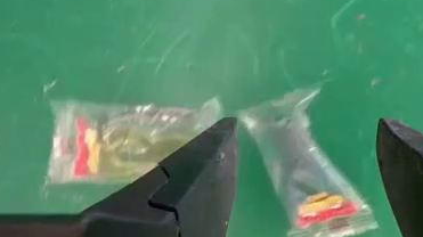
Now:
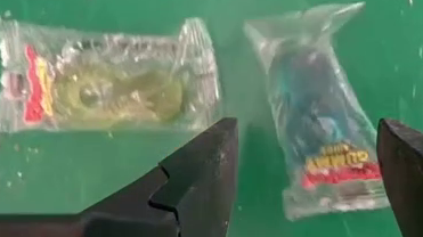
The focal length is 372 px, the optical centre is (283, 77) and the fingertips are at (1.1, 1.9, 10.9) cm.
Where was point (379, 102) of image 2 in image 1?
[347, 160]
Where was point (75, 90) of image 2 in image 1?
[115, 151]
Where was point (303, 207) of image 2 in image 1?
out of view
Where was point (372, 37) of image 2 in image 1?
[342, 110]
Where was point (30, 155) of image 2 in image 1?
[75, 201]
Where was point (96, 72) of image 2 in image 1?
[132, 137]
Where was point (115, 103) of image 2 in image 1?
[147, 160]
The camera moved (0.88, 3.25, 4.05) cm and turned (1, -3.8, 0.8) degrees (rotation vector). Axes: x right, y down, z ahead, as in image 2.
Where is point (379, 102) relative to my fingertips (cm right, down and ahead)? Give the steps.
In image 1: (347, 160)
Lens distortion: small
With the camera's turn undone = (347, 160) rotated by (-1, 3.8, -0.8) degrees = (374, 167)
Parallax in y = 167 - 102 = 65 px
Pixels from centre = 167 - 77 = 90 px
Depth = (focal length * move down - pixels from centre * move ahead) / parallax = (372 * 3.25 - 90 * 4.05) / 65 = (1209 - 364.5) / 65 = 844.5 / 65 = 13.0 cm
Right of the camera = (x - centre x) * depth / focal length = (379 - 283) * 13.0 / 372 = 3.4 cm
Down from the camera = (y - centre y) * depth / focal length = (102 - 77) * 13.0 / 372 = 0.9 cm
Offset = (right, down, depth) - fingertips = (3.4, 0.9, 13.0) - (1.1, 1.9, 10.9) = (2.3, -1.0, 2.1) cm
If I closed now, would that point be between the fingertips? no
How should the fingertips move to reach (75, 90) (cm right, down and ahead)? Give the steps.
In image 1: (115, 151)
Lens distortion: small
With the camera's turn undone = (115, 151) rotated by (-1, 3.8, -0.8) degrees = (144, 158)
Parallax in x = 144 - 75 = 69 px
Pixels from centre = 144 - 283 = -139 px
Depth = (focal length * move right - pixels from centre * move ahead) / parallax = (372 * 0.88 - (-139) * 4.05) / 69 = (327.36 - (-562.95)) / 69 = 890.31 / 69 = 12.9 cm
Right of the camera = (x - centre x) * depth / focal length = (75 - 283) * 12.9 / 372 = -7.2 cm
Down from the camera = (y - centre y) * depth / focal length = (90 - 77) * 12.9 / 372 = 0.5 cm
Offset = (right, down, depth) - fingertips = (-7.2, 0.5, 12.9) - (1.1, 1.9, 10.9) = (-8.3, -1.4, 2.0) cm
If I closed now, would that point be between the fingertips? no
